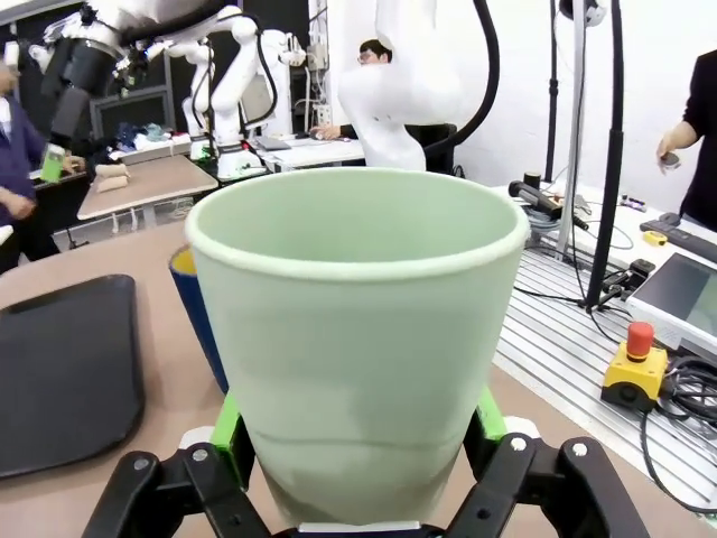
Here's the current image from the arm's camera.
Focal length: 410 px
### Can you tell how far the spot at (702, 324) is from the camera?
Around 473 millimeters.

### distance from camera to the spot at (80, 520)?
Around 192 millimeters.

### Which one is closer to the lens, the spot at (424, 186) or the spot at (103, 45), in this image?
The spot at (424, 186).

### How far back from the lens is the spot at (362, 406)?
Around 79 millimeters.

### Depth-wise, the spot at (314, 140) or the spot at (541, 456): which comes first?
The spot at (541, 456).

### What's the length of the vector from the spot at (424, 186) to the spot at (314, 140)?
Around 2289 millimeters.

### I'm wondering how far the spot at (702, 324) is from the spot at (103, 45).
Around 918 millimeters.

